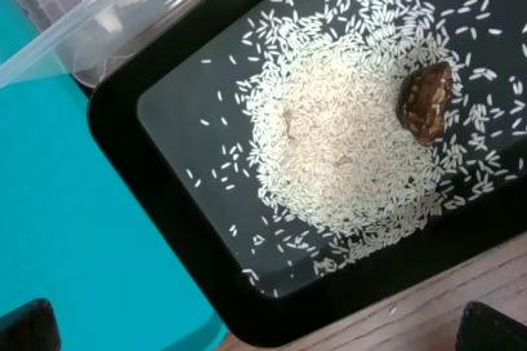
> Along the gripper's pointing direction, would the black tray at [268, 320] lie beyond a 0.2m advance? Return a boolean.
false
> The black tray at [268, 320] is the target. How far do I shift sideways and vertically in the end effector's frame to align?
right: 0.008m, down: 0.133m
